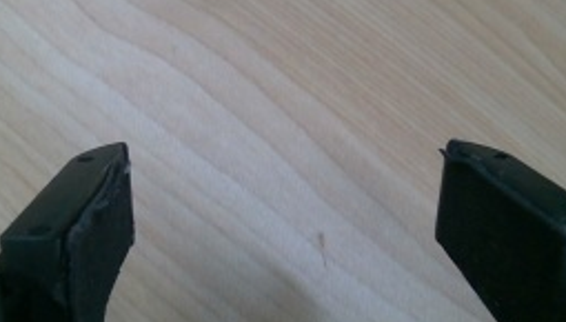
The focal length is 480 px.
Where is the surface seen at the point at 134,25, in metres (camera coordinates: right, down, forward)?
(-0.049, -0.045, 0.155)

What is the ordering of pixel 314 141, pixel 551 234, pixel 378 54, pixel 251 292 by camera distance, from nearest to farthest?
pixel 551 234
pixel 251 292
pixel 314 141
pixel 378 54

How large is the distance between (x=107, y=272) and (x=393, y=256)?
95 millimetres

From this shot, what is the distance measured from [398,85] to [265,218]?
7.3 cm

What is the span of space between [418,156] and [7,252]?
134 mm

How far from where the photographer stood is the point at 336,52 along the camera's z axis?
0.175 meters

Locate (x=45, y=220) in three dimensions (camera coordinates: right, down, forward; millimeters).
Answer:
(-34, 9, 66)

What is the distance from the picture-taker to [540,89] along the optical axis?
19.7cm

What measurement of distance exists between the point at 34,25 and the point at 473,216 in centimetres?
13.5

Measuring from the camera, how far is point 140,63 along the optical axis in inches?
5.90

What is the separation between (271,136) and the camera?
15.4 cm

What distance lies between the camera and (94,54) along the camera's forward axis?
0.480 ft

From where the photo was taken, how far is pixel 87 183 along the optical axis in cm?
7.8

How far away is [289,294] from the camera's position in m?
0.136

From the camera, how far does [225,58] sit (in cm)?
16.0

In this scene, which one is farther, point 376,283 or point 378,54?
point 378,54

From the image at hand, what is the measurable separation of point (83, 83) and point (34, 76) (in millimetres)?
14

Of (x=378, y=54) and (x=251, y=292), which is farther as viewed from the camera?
(x=378, y=54)

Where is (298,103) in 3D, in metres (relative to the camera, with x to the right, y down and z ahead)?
(0.005, -0.019, 0.162)

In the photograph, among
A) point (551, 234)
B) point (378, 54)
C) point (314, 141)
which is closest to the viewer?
point (551, 234)

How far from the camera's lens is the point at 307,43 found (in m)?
0.172

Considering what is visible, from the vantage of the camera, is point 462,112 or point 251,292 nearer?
point 251,292

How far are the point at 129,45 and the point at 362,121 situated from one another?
0.081 meters
